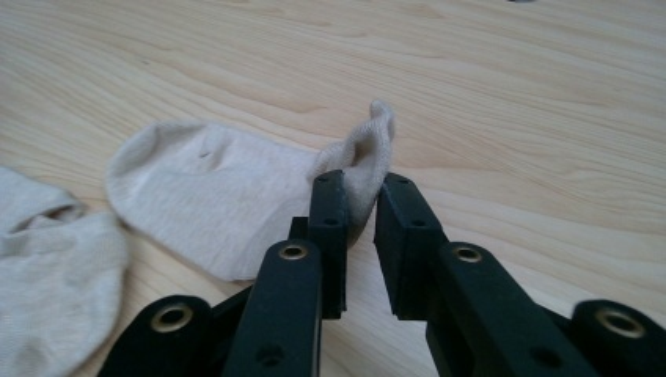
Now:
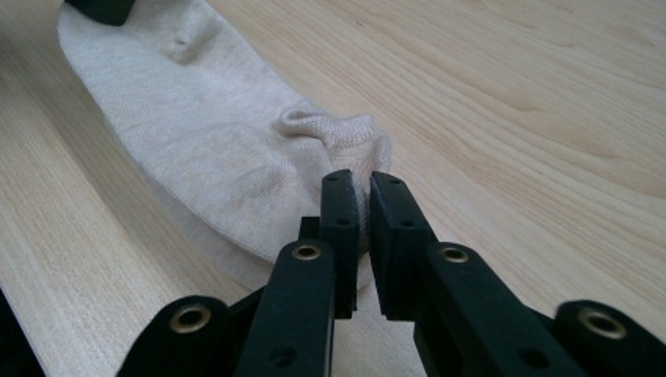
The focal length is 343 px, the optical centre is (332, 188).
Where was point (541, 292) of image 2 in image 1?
hidden
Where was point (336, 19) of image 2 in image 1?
[120, 64]
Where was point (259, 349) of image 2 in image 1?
on the gripper
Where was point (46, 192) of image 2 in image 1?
out of view
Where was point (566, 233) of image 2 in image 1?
hidden
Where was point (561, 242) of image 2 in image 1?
hidden
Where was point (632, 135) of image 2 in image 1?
[411, 111]
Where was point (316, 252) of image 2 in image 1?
on the gripper
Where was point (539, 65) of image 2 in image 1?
[329, 61]
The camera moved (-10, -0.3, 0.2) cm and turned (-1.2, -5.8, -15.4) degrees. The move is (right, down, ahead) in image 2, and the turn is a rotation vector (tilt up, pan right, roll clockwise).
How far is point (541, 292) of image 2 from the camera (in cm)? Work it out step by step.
In image 1: hidden, so can't triangulate
Estimated depth ≈ 14.3 cm
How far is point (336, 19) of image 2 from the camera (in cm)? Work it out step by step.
In image 1: (120, 64)
Lens distortion: small
Without the rotation = (120, 64) rotated by (1.2, 5.8, 15.4) degrees = (202, 17)
Disparity in x = 202 - 336 = -134 px
Pixels from centre = 202 - 332 = -130 px
Depth = (focal length * move right - pixels from centre * move ahead) / disparity = (343 * (-10) - (-130) * 0.2) / (-134) = (-3430 - (-26)) / (-134) = -3404 / (-134) = 25.4 cm
